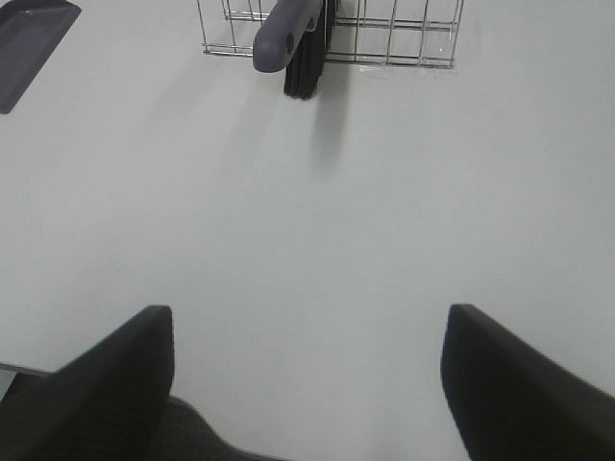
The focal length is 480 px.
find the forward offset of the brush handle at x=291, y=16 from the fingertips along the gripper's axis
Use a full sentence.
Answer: To be level with the brush handle at x=291, y=16, the gripper must still advance 0.314 m.
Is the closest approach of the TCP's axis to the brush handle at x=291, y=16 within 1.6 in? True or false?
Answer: false
